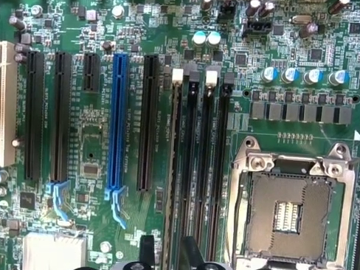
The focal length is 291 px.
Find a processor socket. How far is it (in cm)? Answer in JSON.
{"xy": [285, 213], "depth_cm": 19.1}
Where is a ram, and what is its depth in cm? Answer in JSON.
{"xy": [174, 169], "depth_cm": 19.7}
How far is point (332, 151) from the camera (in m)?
0.184
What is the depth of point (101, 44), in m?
0.200
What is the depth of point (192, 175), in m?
0.196
